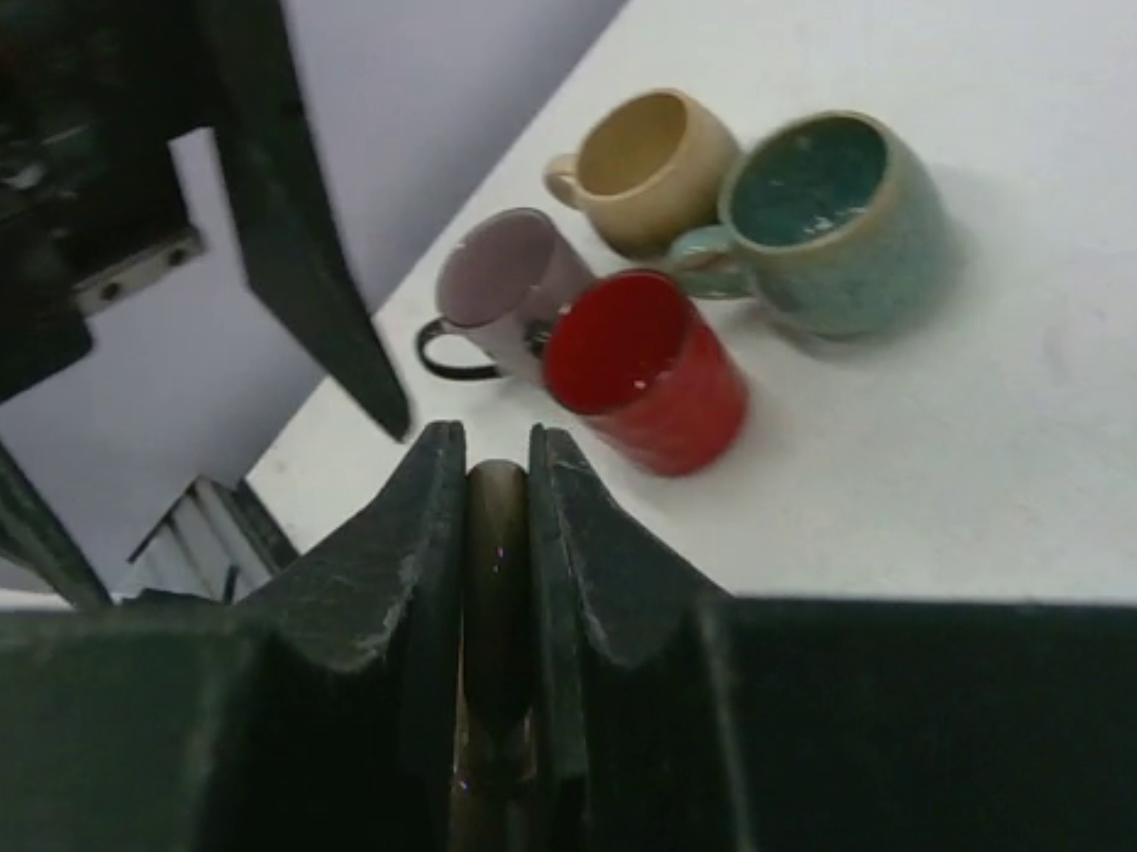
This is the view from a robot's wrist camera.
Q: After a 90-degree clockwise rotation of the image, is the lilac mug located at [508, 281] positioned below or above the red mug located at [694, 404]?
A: above
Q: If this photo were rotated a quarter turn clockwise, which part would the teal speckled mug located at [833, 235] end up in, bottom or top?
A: bottom
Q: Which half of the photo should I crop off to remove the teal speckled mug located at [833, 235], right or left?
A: right
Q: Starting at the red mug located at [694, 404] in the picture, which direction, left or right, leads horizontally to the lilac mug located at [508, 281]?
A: left
